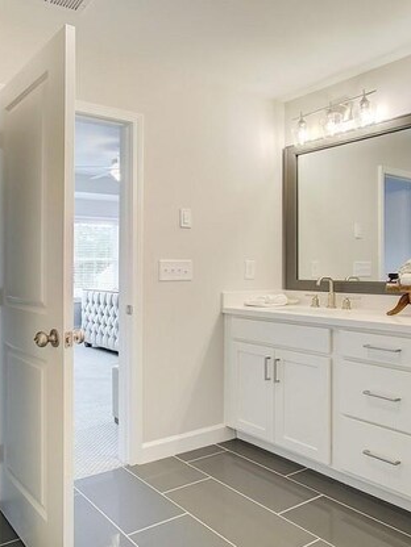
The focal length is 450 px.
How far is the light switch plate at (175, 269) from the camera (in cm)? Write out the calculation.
Opposite edges: (158, 270), (192, 270)
True size ~ 20.9 cm
Size in pixels = 192 - 158 = 34 px
Depth = focal length * true size / size in pixels = 450 * 20.9 / 34 = 276.6 cm
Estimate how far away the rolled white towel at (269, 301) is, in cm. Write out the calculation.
Opposite edges: (244, 302), (289, 299)
True size ~ 29.8 cm
Size in pixels = sqrt((289 - 244)**2 + (302 - 299)**2) = 45 px
Depth = focal length * true size / size in pixels = 450 * 29.8 / 45 = 298.0 cm
